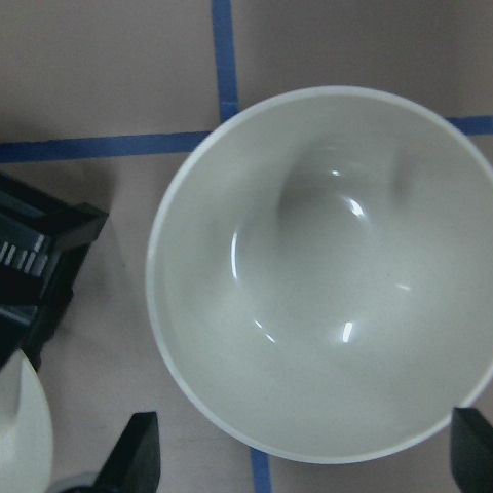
> Is the pointing axis of your fingers within 2.5 cm of the bowl at 334,269? (Y/N)
N
> How far must the end effector move forward until its tips are level with the bowl at 334,269? Give it in centimetres.
10.9 cm
